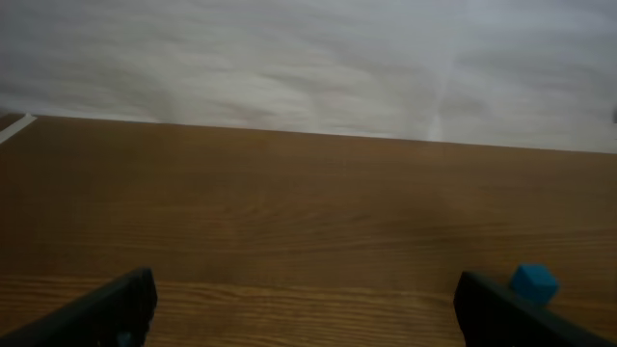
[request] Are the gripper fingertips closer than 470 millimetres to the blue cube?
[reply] Yes
